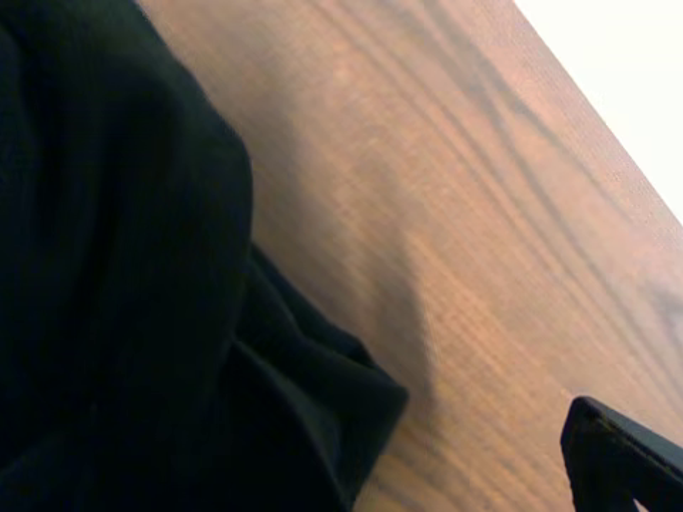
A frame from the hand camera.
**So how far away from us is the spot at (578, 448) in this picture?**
roughly 0.090 meters

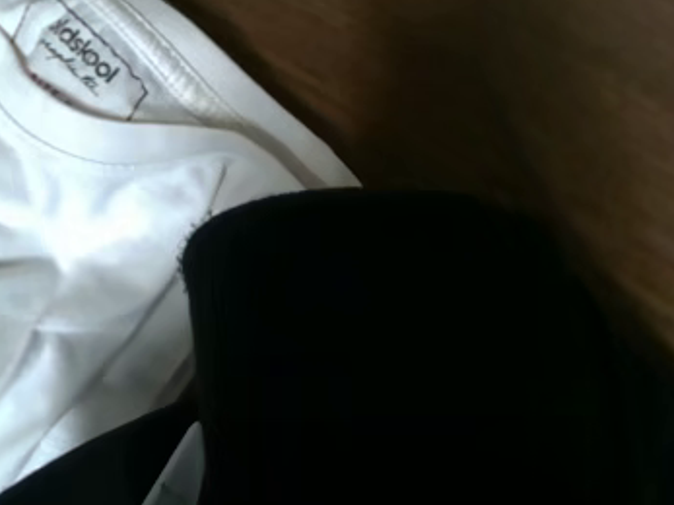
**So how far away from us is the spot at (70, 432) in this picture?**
roughly 0.191 meters

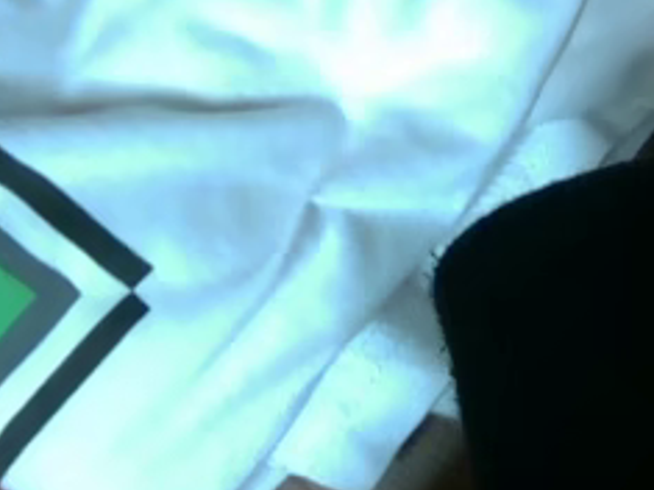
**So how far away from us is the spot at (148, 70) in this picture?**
roughly 0.204 meters

